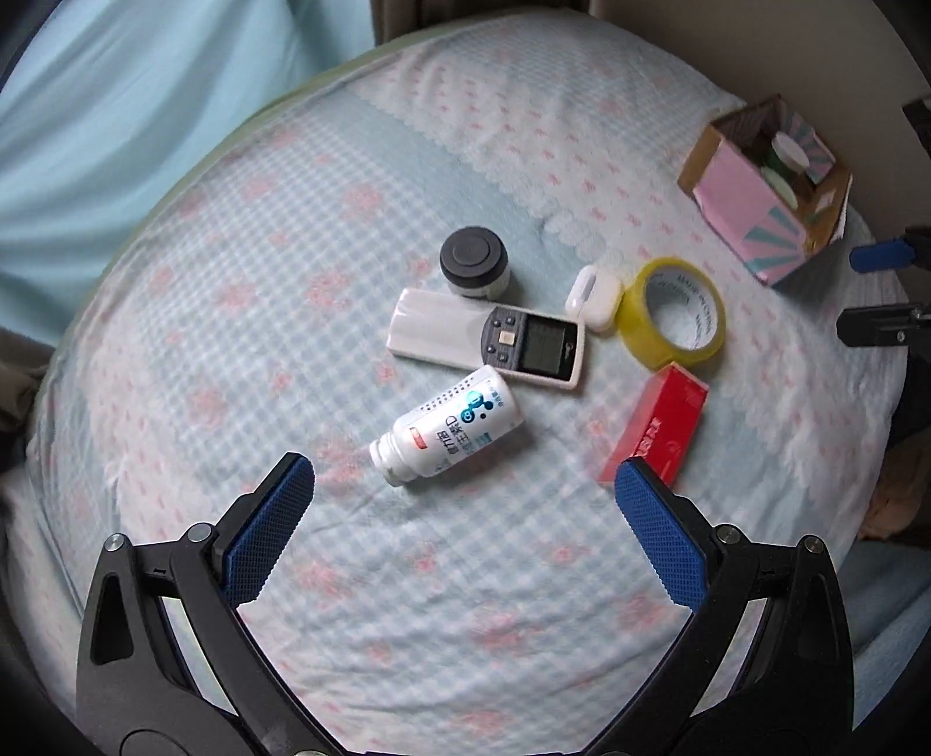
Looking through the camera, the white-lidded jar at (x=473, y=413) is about 0.220 m away.
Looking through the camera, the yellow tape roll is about 0.284 m away.
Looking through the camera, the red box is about 0.219 m away.
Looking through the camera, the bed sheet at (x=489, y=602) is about 0.217 m away.
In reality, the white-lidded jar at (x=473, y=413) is 0.044 m wide.
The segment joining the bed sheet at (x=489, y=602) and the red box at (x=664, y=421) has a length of 0.180 m.
